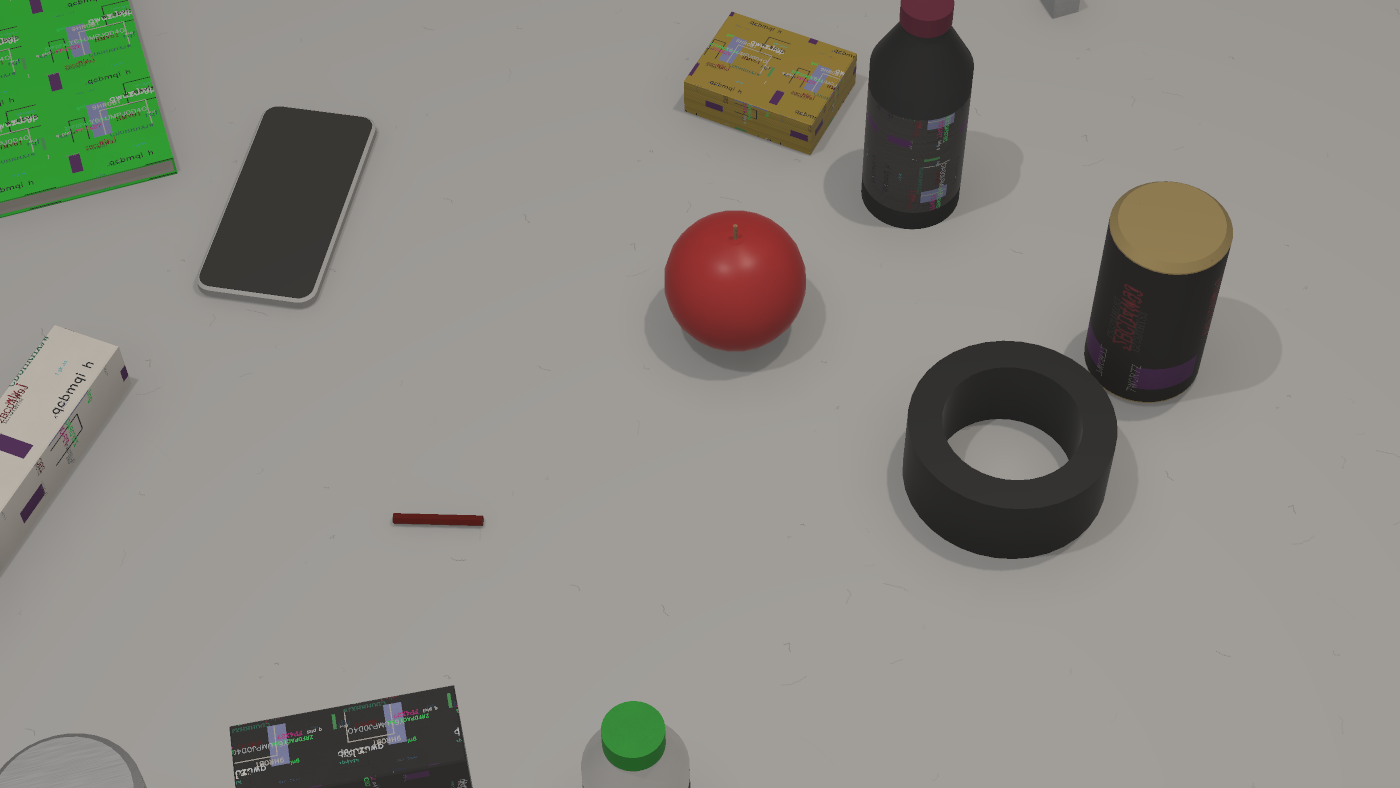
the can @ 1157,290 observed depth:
1.27 m
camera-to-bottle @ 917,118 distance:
1.35 m
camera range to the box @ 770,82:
1.47 m
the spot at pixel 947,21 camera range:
1.32 m
